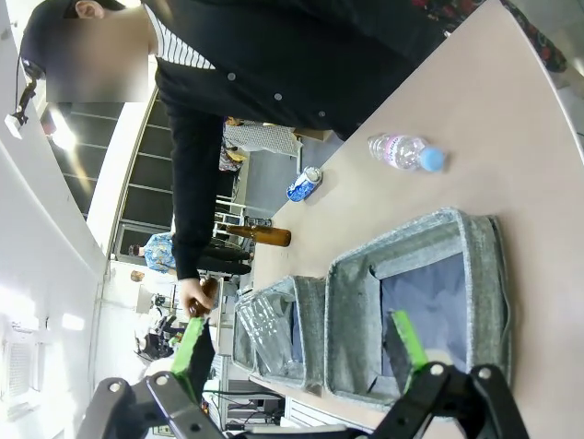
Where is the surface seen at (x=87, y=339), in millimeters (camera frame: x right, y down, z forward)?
(-3184, 1849, 4232)

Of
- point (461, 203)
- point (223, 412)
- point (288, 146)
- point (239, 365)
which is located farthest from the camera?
point (288, 146)

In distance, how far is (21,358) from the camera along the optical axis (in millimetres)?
2128

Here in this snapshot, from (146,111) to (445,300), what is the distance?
22.740 ft

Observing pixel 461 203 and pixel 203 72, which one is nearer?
pixel 461 203

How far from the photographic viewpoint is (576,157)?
0.243 meters

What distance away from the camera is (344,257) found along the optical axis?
50.5cm

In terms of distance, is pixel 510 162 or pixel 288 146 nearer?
pixel 510 162

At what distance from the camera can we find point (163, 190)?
20.504 feet

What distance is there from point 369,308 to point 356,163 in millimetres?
307

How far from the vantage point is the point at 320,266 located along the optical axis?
0.771 meters

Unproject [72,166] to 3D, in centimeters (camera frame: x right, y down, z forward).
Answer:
(-402.6, -98.8, 511.8)

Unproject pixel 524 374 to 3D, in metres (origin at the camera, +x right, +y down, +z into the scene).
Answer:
(0.242, 0.160, 0.258)

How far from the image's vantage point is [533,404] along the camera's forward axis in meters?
0.234

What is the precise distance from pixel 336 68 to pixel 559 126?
425 mm

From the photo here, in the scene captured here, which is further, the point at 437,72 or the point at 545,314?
the point at 437,72

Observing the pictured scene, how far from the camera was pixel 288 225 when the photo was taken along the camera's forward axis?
3.397 feet

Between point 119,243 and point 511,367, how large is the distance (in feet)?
20.970

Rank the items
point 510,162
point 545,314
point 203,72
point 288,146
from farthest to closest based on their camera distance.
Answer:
point 288,146, point 203,72, point 510,162, point 545,314

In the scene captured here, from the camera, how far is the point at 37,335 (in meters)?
2.537

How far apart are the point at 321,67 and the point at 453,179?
0.331 meters

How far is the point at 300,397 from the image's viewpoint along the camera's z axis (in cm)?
74.3

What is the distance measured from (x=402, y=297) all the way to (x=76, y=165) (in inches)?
249.55
